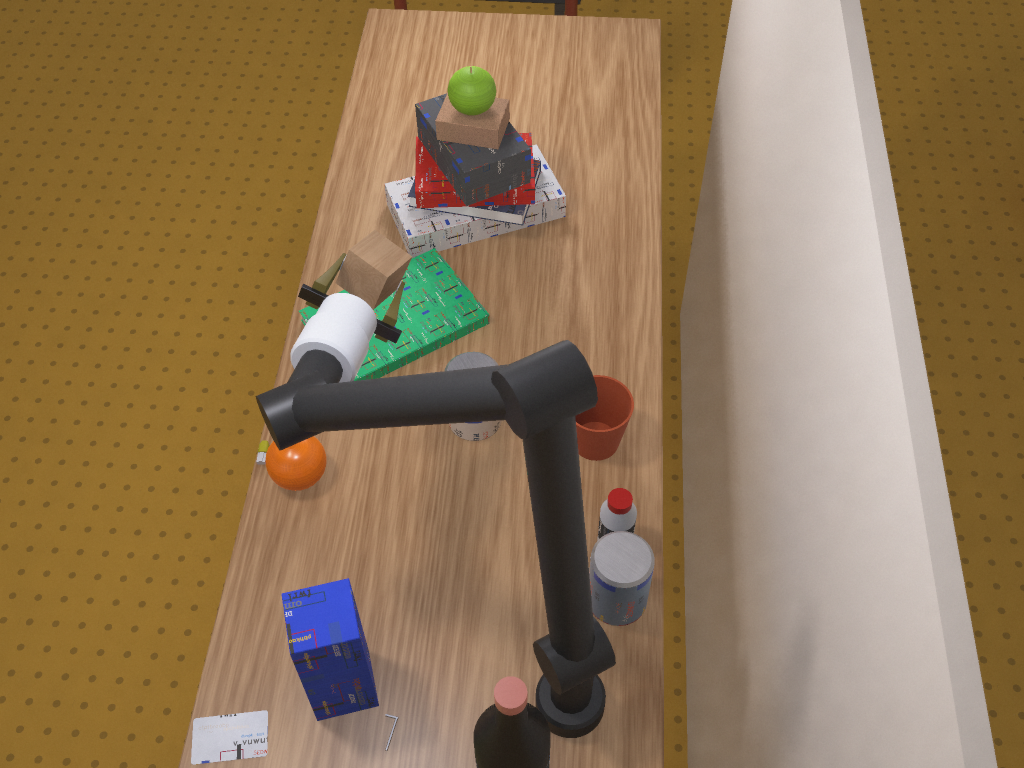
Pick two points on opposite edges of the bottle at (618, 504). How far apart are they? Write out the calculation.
Physical span ~ 5.2 cm
Edge pixels: (616, 530), (620, 488)
Apparent span = sqrt((620 - 616)**2 + (530 - 488)**2) = 42 px
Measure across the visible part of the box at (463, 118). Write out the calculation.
Physical span ~ 10.0 cm
Edge pixels: (438, 114), (506, 125)
Apparent span = sqrt((506 - 438)**2 + (125 - 114)**2) = 69 px
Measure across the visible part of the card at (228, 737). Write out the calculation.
Physical span ~ 8.6 cm
Edge pixels: (192, 741), (267, 733)
Apparent span = sqrt((267 - 192)**2 + (741 - 733)**2) = 75 px
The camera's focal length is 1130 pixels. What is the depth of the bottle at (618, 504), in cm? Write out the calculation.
Depth = focal length * physical span / apparent span = 1130 * 5.2 / 42 = 139.9 cm
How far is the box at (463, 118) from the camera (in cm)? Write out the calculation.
Depth = focal length * physical span / apparent span = 1130 * 10.0 / 69 = 163.8 cm
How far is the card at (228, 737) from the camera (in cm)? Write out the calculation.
Depth = focal length * physical span / apparent span = 1130 * 8.6 / 75 = 129.6 cm
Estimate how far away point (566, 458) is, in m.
0.962
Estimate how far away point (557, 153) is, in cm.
188.7
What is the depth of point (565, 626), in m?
1.128
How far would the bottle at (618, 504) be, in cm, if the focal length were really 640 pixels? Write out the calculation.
Depth = focal length * physical span / apparent span = 640 * 5.2 / 42 = 79.2 cm
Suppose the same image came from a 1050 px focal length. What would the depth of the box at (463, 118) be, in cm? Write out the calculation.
Depth = focal length * physical span / apparent span = 1050 * 10.0 / 69 = 152.2 cm
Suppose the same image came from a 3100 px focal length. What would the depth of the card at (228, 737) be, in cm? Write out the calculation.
Depth = focal length * physical span / apparent span = 3100 * 8.6 / 75 = 355.5 cm
